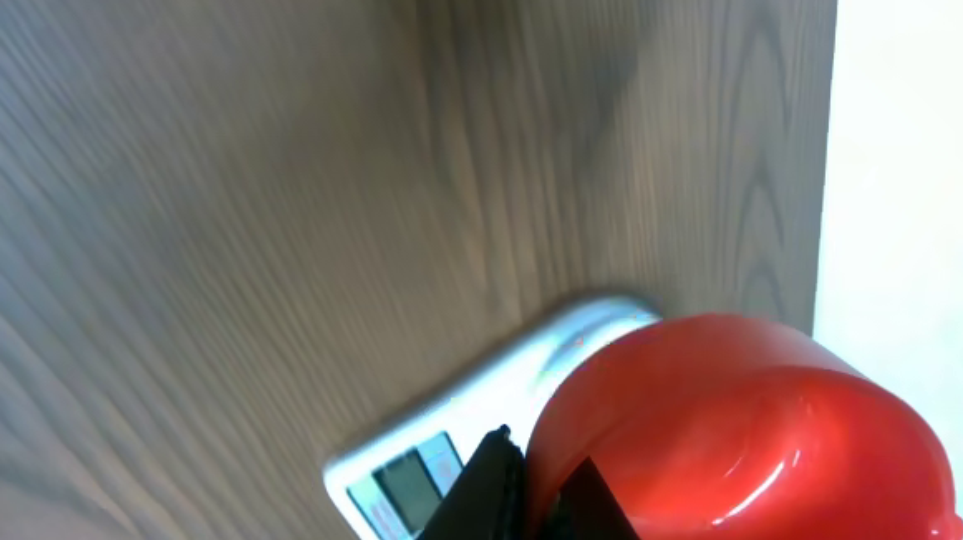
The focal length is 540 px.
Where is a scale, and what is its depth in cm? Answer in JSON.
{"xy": [388, 479], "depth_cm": 26.9}
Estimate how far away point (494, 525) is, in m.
0.063
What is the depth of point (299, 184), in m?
0.212
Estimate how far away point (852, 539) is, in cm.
10.2
